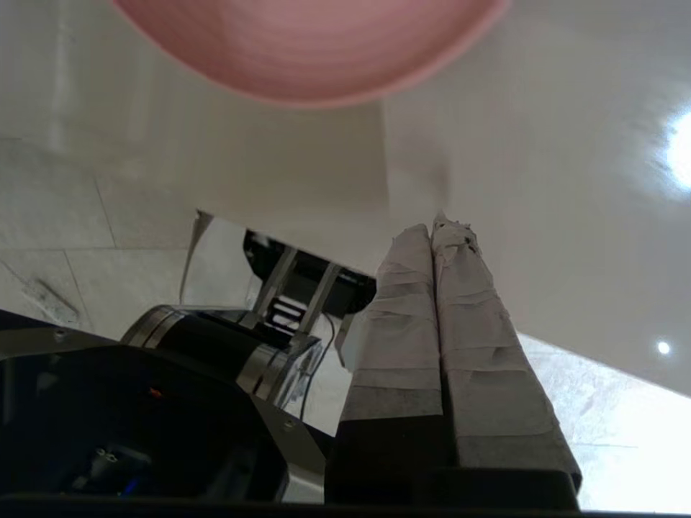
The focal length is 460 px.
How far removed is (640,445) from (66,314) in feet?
6.274

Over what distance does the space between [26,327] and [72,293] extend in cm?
135.8

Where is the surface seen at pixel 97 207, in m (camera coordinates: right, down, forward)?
(-0.723, -0.152, 1.440)

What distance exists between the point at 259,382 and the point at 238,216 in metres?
0.314

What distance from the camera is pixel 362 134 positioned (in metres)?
0.196

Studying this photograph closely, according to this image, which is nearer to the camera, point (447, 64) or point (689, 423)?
point (447, 64)

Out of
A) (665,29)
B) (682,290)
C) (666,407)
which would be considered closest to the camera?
(665,29)

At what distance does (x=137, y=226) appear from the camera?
1436 mm

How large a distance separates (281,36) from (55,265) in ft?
5.555

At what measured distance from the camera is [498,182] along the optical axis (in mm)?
191

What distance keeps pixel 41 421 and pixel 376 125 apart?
364 millimetres

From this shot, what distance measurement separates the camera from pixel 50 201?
148.1 cm

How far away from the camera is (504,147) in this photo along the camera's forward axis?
0.184 m

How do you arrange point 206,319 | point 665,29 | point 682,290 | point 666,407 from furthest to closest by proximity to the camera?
point 666,407
point 206,319
point 682,290
point 665,29

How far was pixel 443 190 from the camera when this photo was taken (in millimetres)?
197

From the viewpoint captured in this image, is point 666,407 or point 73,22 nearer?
point 73,22

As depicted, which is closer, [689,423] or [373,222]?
[373,222]

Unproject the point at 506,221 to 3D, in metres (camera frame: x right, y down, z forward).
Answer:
(0.071, -0.017, 0.197)

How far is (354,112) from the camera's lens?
0.194 m

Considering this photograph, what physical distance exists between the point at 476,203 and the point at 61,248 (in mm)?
1665

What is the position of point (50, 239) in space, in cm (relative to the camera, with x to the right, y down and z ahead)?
(-92.5, -6.3, 155.6)

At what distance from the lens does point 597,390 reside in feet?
3.972

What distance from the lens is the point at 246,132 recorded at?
207 mm
